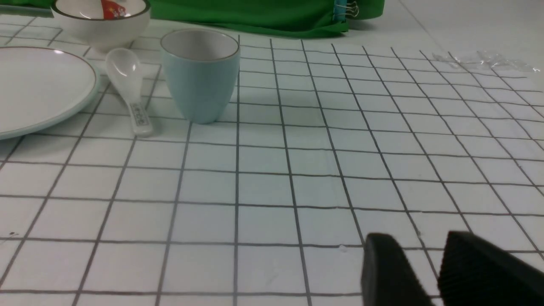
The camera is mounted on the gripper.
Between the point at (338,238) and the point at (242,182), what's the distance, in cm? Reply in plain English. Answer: It comes to 9.6 centimetres.
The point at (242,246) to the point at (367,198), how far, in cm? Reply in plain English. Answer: Approximately 12.2 centimetres.
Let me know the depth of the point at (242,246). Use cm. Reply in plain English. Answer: Looks like 28.1 centimetres.
